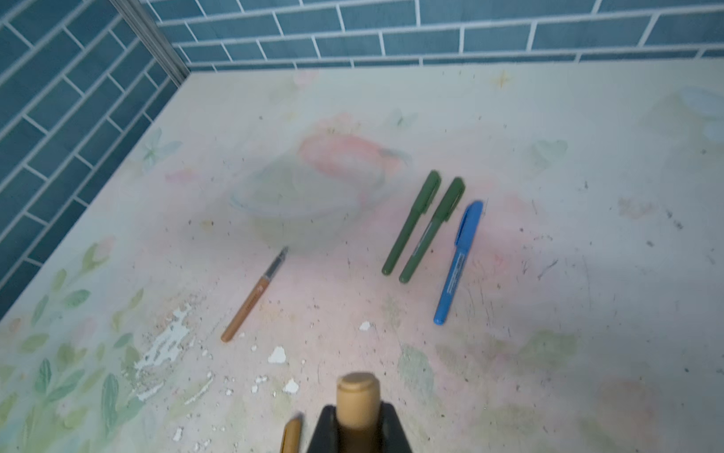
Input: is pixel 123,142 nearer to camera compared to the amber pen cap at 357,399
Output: no
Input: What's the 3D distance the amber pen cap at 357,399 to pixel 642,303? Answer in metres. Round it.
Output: approx. 0.31m
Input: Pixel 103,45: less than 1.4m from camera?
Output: yes
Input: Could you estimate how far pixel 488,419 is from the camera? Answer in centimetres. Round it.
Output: approx. 25cm
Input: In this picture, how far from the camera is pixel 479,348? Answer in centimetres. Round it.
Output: approx. 27cm
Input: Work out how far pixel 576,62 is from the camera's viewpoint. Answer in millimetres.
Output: approx. 428mm
